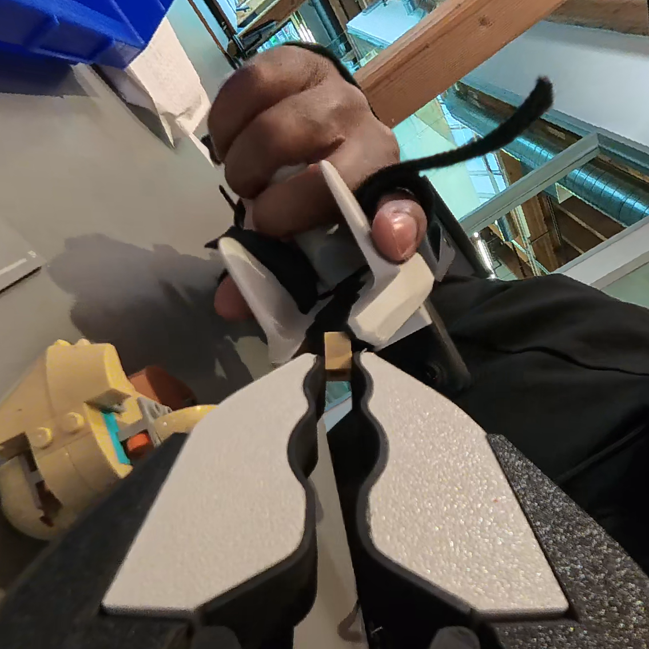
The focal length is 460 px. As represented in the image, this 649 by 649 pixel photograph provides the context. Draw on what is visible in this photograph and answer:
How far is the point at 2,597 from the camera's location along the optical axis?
0.372 ft

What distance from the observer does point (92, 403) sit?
0.115 m

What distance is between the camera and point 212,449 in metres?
0.088

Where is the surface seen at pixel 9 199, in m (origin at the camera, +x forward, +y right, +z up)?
(0.220, -0.137, 0.051)

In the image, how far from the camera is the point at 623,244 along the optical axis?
2.273 m

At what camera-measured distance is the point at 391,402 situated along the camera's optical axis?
0.101 m

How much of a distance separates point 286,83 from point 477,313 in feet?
0.964

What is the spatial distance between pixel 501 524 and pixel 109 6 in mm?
426

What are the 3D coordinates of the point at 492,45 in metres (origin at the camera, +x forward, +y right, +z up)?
(1.626, 0.547, 0.868)

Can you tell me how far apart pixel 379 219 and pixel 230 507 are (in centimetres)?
11.4

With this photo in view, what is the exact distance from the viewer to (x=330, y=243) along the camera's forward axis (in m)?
0.215

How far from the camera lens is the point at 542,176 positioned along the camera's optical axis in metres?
3.115

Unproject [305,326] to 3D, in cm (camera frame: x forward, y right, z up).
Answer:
(19.2, -0.7, -0.3)

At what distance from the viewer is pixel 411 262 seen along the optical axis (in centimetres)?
17.2

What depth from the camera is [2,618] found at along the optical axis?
5.7 cm

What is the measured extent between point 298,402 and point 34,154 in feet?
0.776
